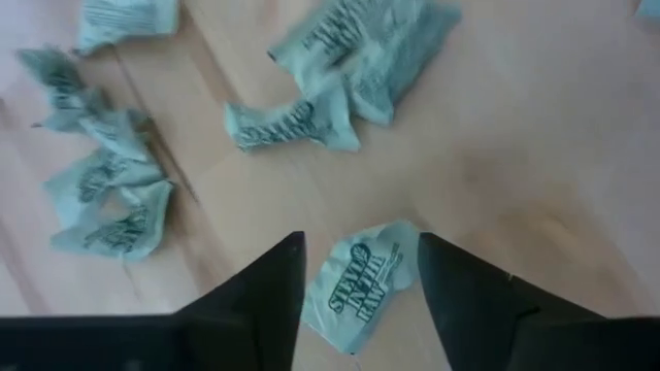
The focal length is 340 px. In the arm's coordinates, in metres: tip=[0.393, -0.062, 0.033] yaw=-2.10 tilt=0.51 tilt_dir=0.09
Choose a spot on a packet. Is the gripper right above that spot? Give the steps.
Packet: at (369, 266)
Where the gripper would land: (373, 241)
Gap right in the picture ~ -0.002 m
Gap up in the picture ~ -0.010 m
Picture right, in the arm's axes = (cos(yaw), sin(yaw)) = (cos(-2.10), sin(-2.10)) = (-0.505, -0.863)
Picture up, in the arm's axes = (-sin(yaw), cos(yaw)) = (0.863, -0.505)
Move = gap right * picture right + gap up * picture up = -0.002 * (-0.505, -0.863) + (-0.010) * (0.863, -0.505) = (-0.008, 0.007) m
Target = tip + move = (0.393, -0.062) + (-0.008, 0.007) = (0.385, -0.055) m
Length of the move = sqrt((-0.008)**2 + 0.007**2) = 0.011 m
Lined up (within 0.02 m)? 0.011 < 0.02, so yes
